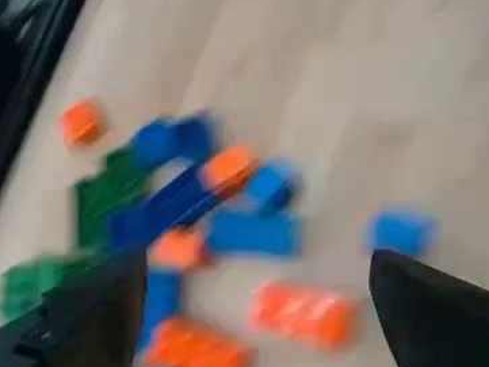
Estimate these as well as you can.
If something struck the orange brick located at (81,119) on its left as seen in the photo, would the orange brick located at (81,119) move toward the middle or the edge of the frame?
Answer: the middle
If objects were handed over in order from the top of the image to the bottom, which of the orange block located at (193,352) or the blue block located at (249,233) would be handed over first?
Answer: the blue block
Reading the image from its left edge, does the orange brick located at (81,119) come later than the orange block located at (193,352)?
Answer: no
